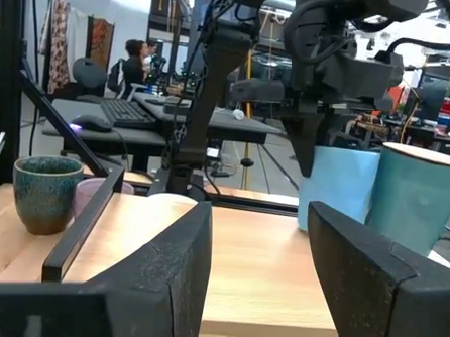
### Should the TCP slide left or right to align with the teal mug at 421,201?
Right.

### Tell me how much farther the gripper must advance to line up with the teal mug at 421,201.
About 221 millimeters.

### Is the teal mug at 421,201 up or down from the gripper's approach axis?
Down.

